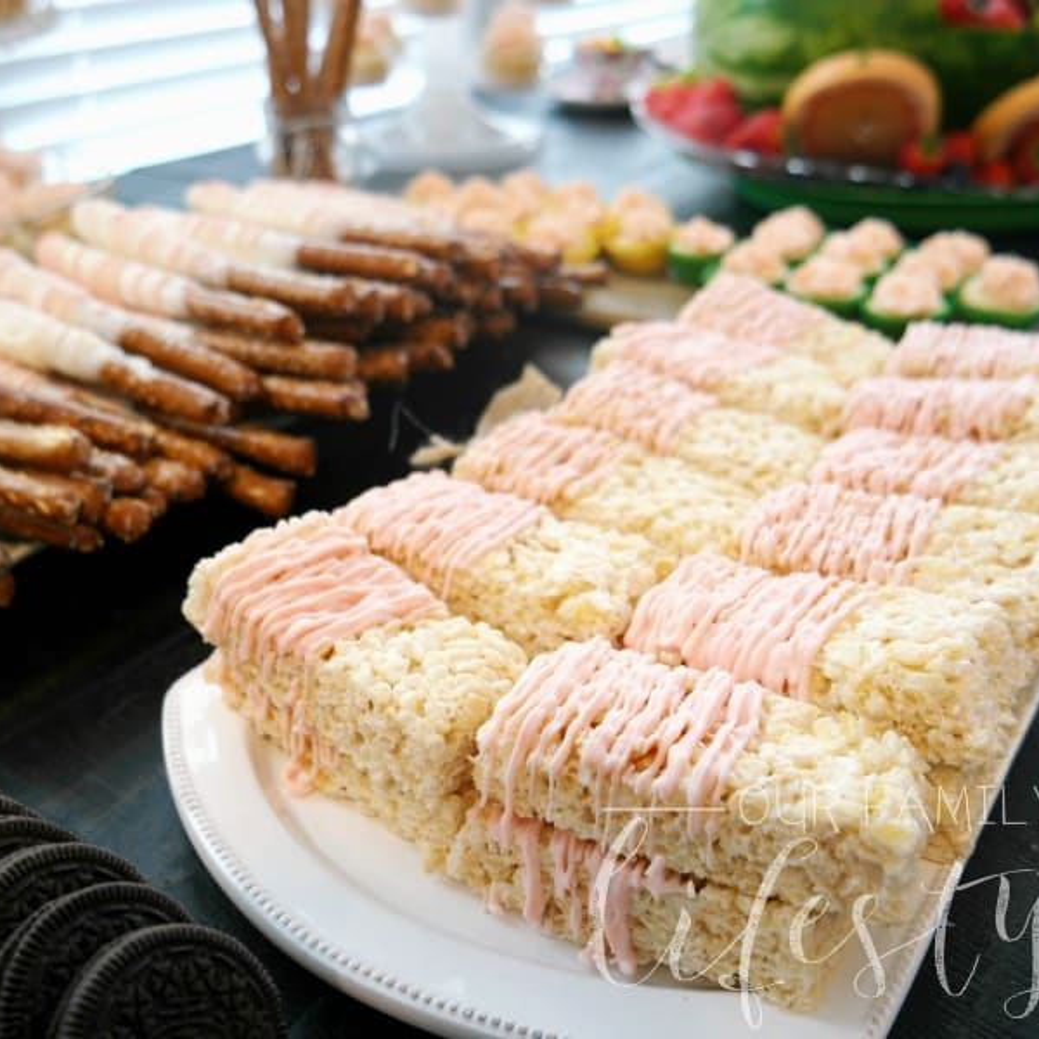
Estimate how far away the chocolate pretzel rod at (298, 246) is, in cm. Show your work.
Edges: (183, 228), (449, 281)
Real size ≈ 14.2 cm
Apparent size = √((449 − 183)² + (281 − 228)²) = 271 px
Focal length ≈ 1040 px
Depth = focal length × real size / apparent size = 1040 × 14.2 / 271 = 54.5 cm
